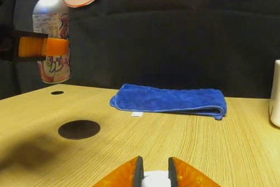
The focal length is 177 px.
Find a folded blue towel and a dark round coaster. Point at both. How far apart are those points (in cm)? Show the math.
Folded blue towel: pixel (169, 99), depth ≈ 50.6 cm
Dark round coaster: pixel (79, 129), depth ≈ 37.0 cm
Difference in the image plane ≈ 22.6 cm
Depth difference = 50.6 - 37.0 = 13.6 cm
Total distance = √(difference in the image plane² + depth difference²) = √(22.6² + 13.6²) = 26.4 cm
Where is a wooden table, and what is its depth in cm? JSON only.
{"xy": [241, 157], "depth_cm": 25.4}
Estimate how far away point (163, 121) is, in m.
0.41
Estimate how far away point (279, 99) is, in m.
0.32
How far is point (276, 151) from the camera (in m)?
0.25
